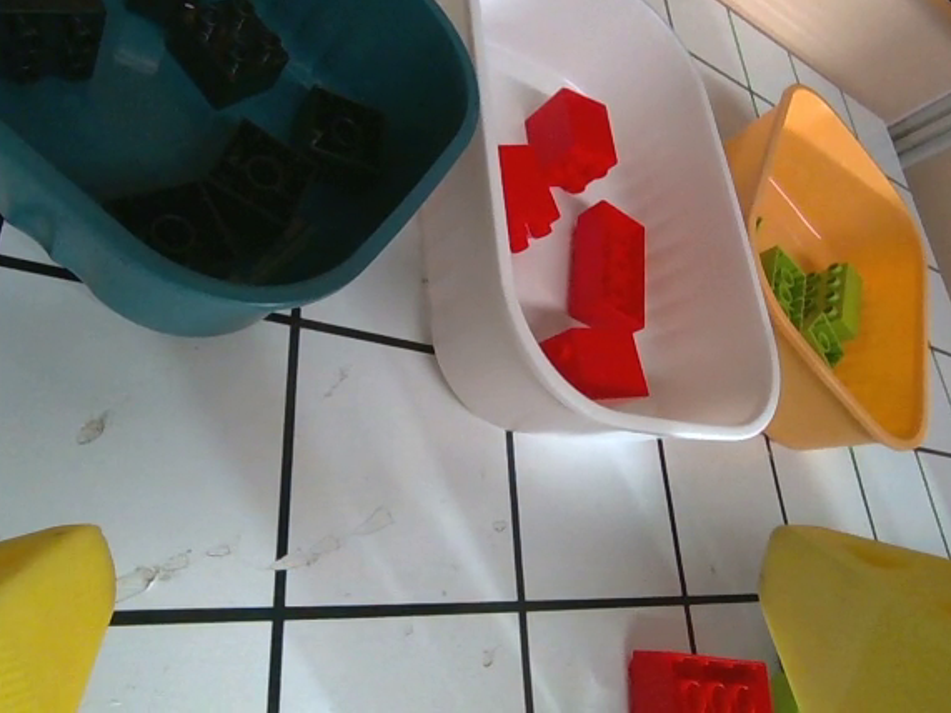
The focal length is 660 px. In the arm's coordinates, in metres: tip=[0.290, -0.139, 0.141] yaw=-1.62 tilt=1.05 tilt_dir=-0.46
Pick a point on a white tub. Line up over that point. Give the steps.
White tub: pixel (545, 22)
Going straight down, the gripper lands at: (178, 598)
Error right in the picture ≈ 0.139 m
Error up in the picture ≈ 0.293 m
Picture right, in the arm's axes = (cos(yaw), sin(yaw)) = (cos(-1.62), sin(-1.62)) = (-0.049, -0.999)
Picture up, in the arm's axes = (-sin(yaw), cos(yaw)) = (0.999, -0.049)
Move = error right × picture right + error up × picture up = 0.139 × (-0.049, -0.999) + 0.293 × (0.999, -0.049) = (0.286, -0.153) m
Goal = tip + move = (0.290, -0.139) + (0.286, -0.153) = (0.576, -0.292) m
Length of the move = √(0.286² + (-0.153)²) = 0.324 m
Lined up already (within 0.02 m)? 0.324 ≥ 0.02, so no
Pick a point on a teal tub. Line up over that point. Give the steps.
Teal tub: pixel (358, 22)
Going straight down, the gripper lands at: (178, 598)
Error right in the picture ≈ 0.025 m
Error up in the picture ≈ 0.211 m
Picture right, in the arm's axes = (cos(yaw), sin(yaw)) = (cos(-1.62), sin(-1.62)) = (-0.049, -0.999)
Picture up, in the arm's axes = (-sin(yaw), cos(yaw)) = (0.999, -0.049)
Move = error right × picture right + error up × picture up = 0.025 × (-0.049, -0.999) + 0.211 × (0.999, -0.049) = (0.210, -0.035) m
Goal = tip + move = (0.290, -0.139) + (0.210, -0.035) = (0.500, -0.174) m
Length of the move = √(0.210² + (-0.035)²) = 0.213 m
Lined up already (within 0.02 m)? 0.213 ≥ 0.02, so no
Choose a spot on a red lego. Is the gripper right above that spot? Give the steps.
Red lego: pixel (570, 134)
Going straight down, the gripper lands at: (178, 598)
Error right in the picture ≈ 0.147 m
Error up in the picture ≈ 0.216 m
Picture right, in the arm's axes = (cos(yaw), sin(yaw)) = (cos(-1.62), sin(-1.62)) = (-0.049, -0.999)
Picture up, in the arm's axes = (-sin(yaw), cos(yaw)) = (0.999, -0.049)
Move = error right × picture right + error up × picture up = 0.147 × (-0.049, -0.999) + 0.216 × (0.999, -0.049) = (0.209, -0.157) m
Goal = tip + move = (0.290, -0.139) + (0.209, -0.157) = (0.499, -0.296) m
Length of the move = √(0.209² + (-0.157)²) = 0.261 m
Lined up (within 0.02 m)? 0.261 ≥ 0.02, so no
